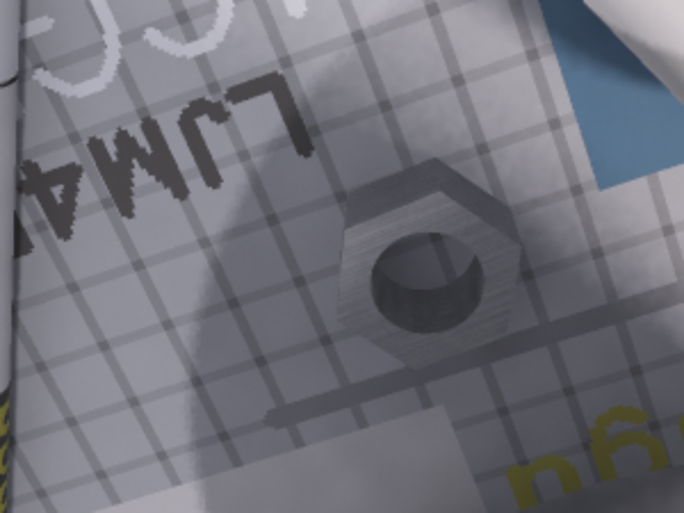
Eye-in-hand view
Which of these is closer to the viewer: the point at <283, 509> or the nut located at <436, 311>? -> the nut located at <436, 311>
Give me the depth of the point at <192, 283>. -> ~17.4 cm
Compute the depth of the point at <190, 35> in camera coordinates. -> ~15.5 cm
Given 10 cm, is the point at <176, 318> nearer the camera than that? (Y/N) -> N
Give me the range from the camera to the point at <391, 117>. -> ~16.0 cm
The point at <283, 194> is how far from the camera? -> ~16.6 cm
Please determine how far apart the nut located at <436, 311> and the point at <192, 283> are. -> ~4.0 cm
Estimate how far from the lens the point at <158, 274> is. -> ~17.3 cm
